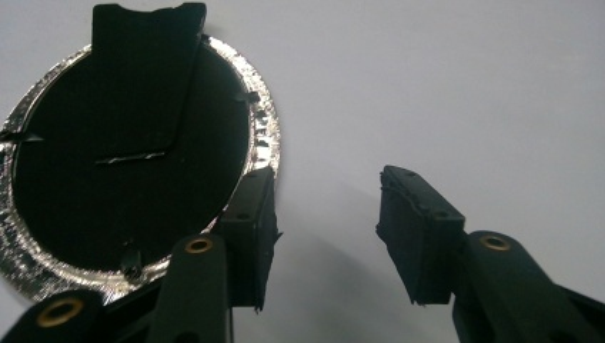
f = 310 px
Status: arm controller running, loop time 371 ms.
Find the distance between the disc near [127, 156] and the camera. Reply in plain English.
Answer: I'd say 15.1cm.
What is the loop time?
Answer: 371 ms.
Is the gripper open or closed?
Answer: Open.
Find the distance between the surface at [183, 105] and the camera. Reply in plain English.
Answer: Looks like 17.2cm.
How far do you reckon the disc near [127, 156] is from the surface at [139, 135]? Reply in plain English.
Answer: They're about 1.3cm apart.
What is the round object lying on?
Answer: A plain pale surface.
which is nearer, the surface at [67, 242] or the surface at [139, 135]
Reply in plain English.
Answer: It's the surface at [67, 242].
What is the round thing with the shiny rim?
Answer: It looks like the back of a round frame with a black backing and a silver rim.
